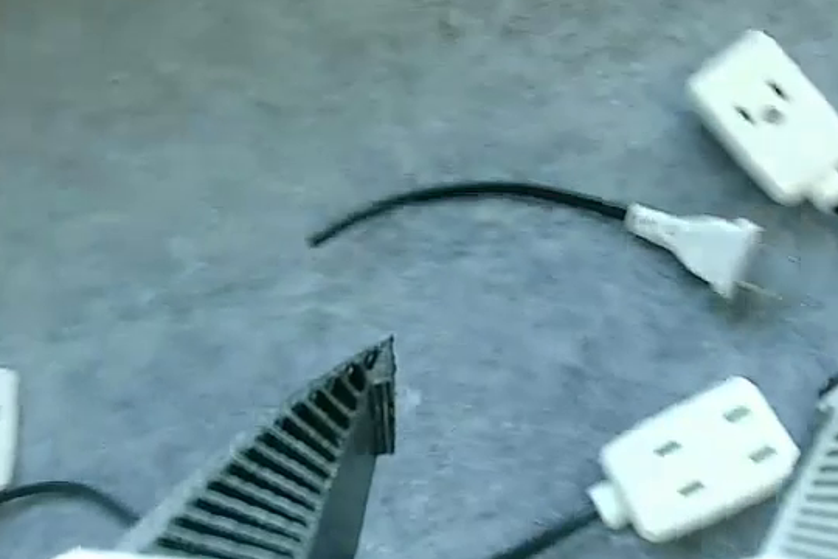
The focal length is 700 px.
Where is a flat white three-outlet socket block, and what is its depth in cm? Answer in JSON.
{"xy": [700, 457], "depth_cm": 19.4}
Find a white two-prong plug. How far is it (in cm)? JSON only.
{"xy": [700, 243], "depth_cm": 23.0}
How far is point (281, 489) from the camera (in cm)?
9.3
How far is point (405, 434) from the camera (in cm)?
23.9
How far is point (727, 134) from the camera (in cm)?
22.8
